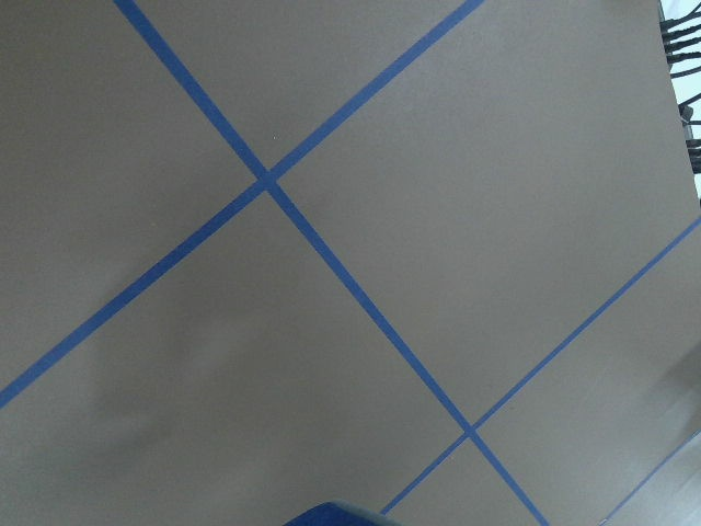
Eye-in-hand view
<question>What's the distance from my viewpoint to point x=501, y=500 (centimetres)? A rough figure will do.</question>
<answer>I'd say 68 centimetres.</answer>
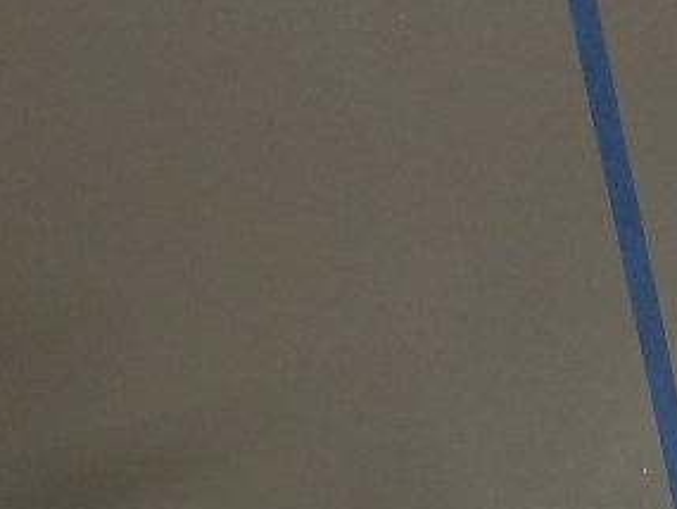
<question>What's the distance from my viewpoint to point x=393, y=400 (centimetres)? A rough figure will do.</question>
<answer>I'd say 31 centimetres.</answer>
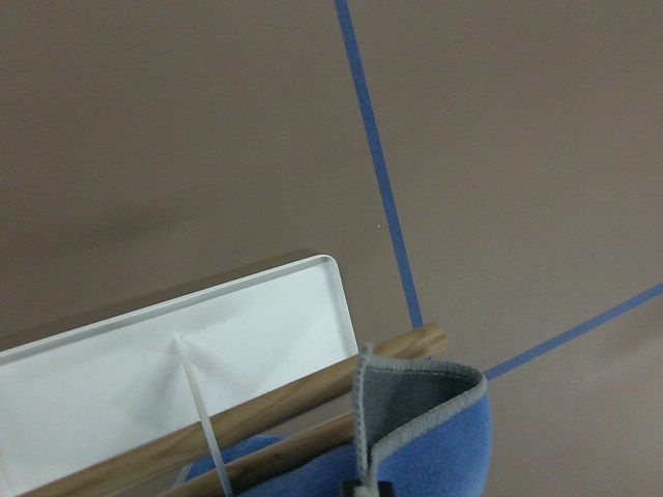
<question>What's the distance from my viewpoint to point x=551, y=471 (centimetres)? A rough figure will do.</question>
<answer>I'd say 47 centimetres.</answer>
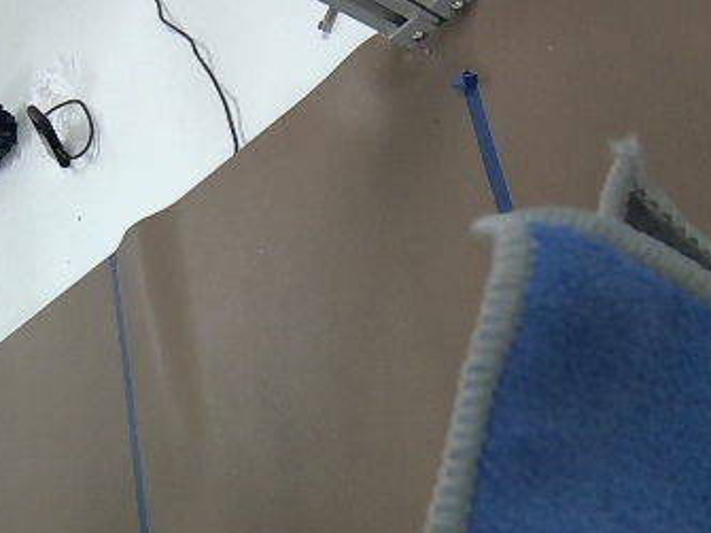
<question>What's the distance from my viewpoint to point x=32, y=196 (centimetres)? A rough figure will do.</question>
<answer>I'd say 124 centimetres.</answer>
